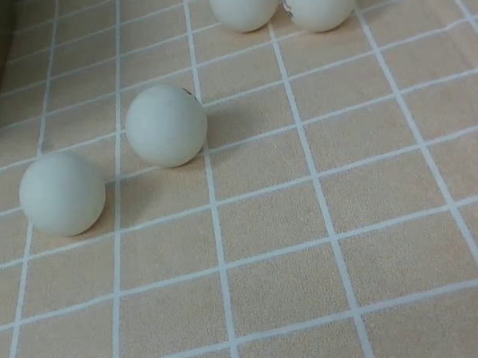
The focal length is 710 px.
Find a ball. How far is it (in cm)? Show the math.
Location: (62, 187)
Endpoints: (19, 194), (105, 194)
Apparent size = 105 − 19 = 86 px
Real size ≈ 3.9 cm
Distance from the camera = focal length × real size ÷ apparent size = 710 × 3.9 ÷ 86 = 32.2 cm
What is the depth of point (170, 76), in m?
0.413
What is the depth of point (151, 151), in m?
0.336
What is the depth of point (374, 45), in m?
0.369
